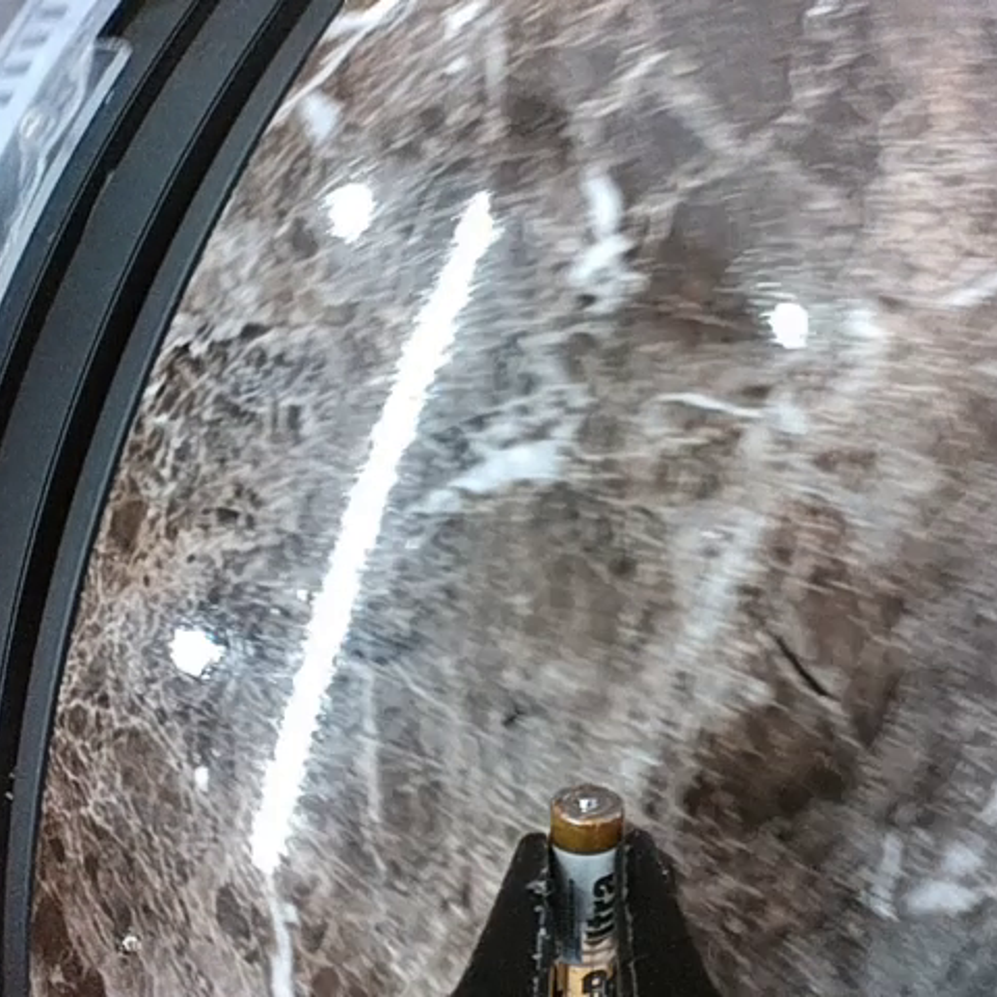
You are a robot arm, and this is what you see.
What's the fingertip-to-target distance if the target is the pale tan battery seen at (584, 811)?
About 16 millimeters.
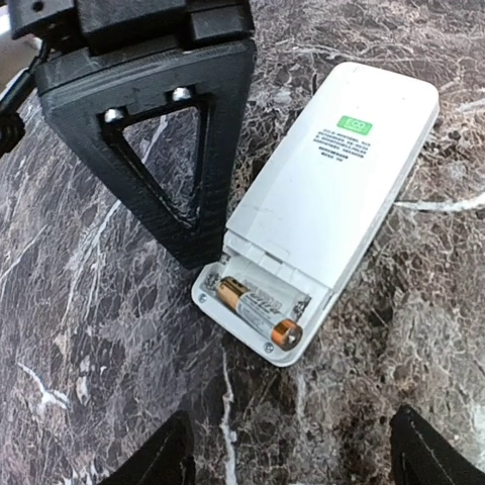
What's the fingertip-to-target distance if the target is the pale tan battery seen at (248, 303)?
About 53 millimeters.
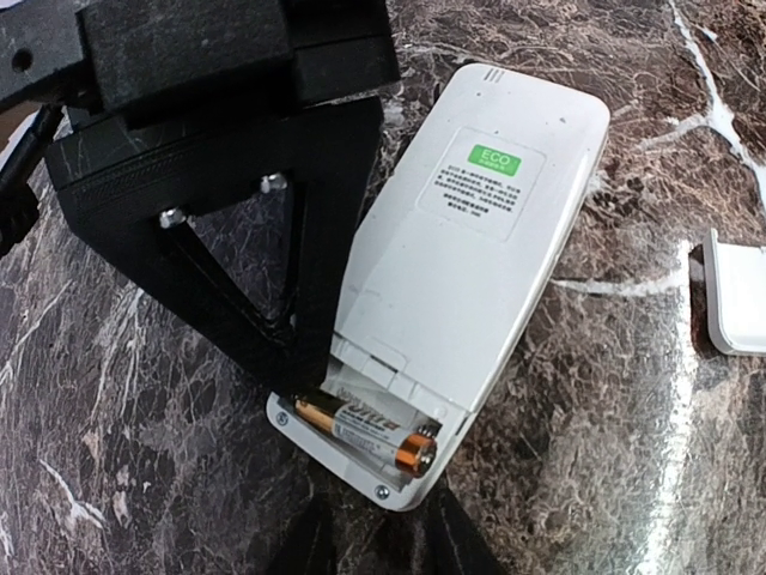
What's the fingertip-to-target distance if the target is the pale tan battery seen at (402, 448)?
About 16 millimeters.
